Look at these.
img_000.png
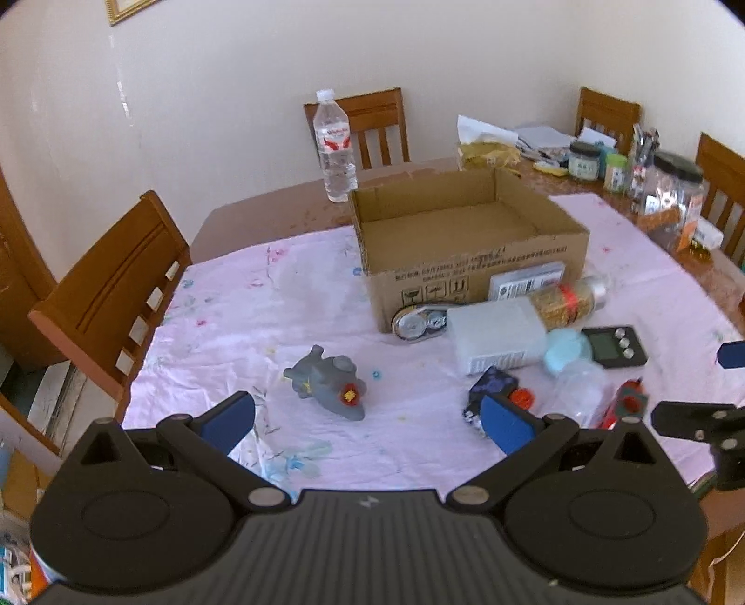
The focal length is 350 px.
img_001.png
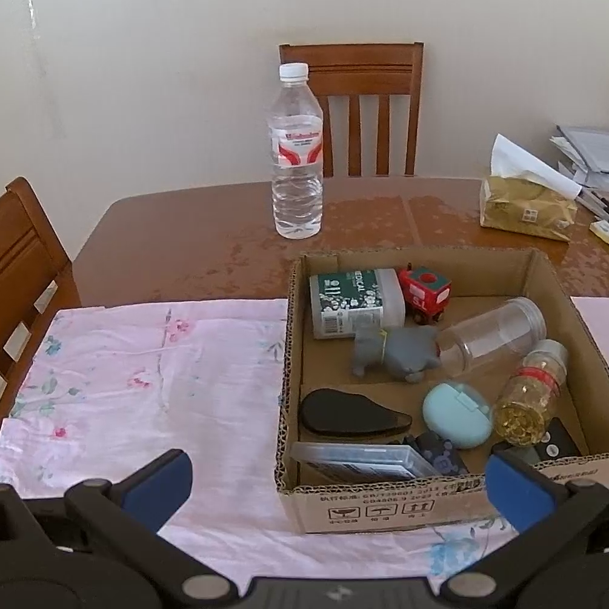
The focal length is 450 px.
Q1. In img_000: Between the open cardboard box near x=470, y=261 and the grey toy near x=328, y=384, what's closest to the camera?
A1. The grey toy is the nearer one.

